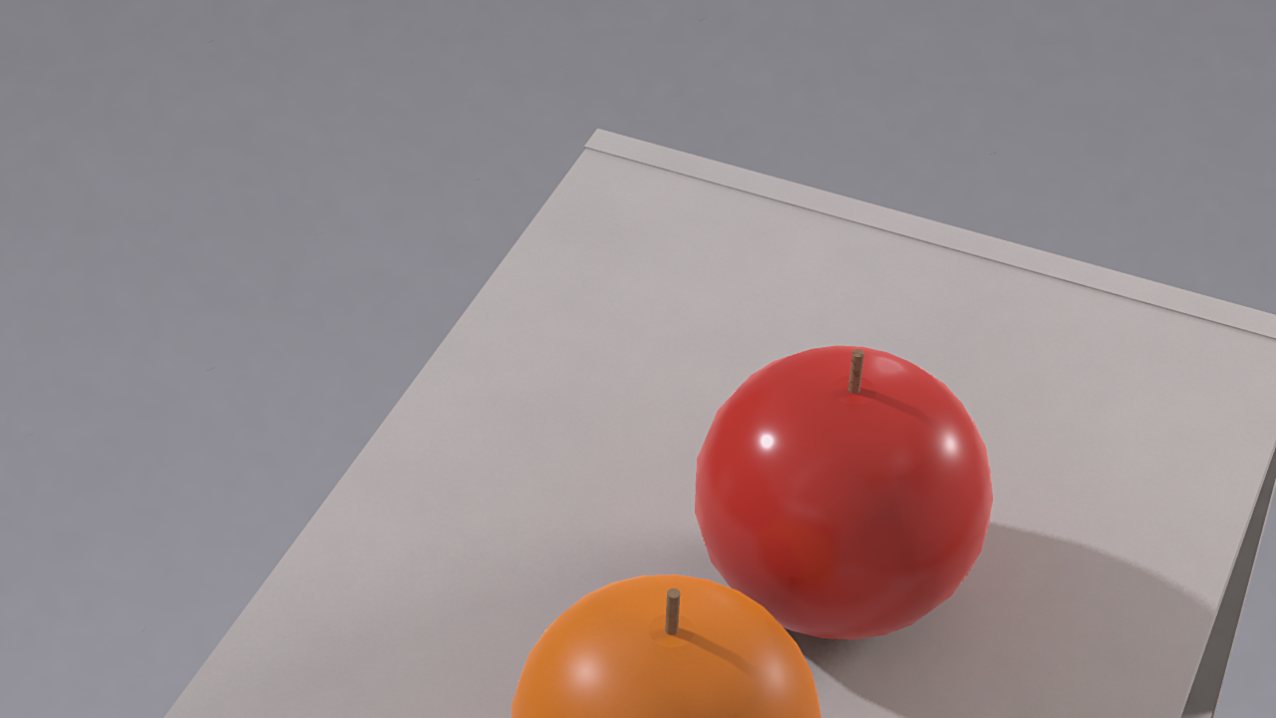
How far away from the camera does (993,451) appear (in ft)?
2.023

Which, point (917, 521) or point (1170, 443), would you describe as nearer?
point (917, 521)

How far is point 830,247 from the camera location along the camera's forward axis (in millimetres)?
672

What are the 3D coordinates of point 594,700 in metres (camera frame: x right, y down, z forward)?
(-0.008, 0.064, 0.488)

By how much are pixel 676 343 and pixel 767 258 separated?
0.041 meters

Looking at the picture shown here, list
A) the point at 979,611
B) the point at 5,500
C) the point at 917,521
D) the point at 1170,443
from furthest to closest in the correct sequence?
the point at 5,500, the point at 1170,443, the point at 979,611, the point at 917,521

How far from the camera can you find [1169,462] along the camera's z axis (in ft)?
2.019

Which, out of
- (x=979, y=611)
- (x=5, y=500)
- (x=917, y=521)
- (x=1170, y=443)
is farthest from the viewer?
(x=5, y=500)

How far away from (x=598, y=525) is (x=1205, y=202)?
6.966ft

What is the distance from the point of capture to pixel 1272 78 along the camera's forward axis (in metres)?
2.796

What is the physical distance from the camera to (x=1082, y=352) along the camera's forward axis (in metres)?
0.644

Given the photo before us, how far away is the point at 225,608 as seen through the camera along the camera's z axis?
2.174 metres

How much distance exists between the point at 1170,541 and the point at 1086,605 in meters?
0.030

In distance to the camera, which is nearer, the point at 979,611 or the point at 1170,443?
the point at 979,611

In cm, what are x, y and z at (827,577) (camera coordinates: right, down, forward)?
(3.9, 4.5, 53.5)

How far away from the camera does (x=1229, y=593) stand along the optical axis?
0.707 meters

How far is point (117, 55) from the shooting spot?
108.89 inches

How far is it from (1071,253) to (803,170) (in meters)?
0.284

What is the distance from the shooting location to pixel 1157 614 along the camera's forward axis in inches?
22.77

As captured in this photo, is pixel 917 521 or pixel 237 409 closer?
pixel 917 521

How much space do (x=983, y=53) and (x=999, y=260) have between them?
86.01 inches

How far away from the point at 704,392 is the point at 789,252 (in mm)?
59

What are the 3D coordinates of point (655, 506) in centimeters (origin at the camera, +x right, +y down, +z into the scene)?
(0.4, 3.4, 59.9)
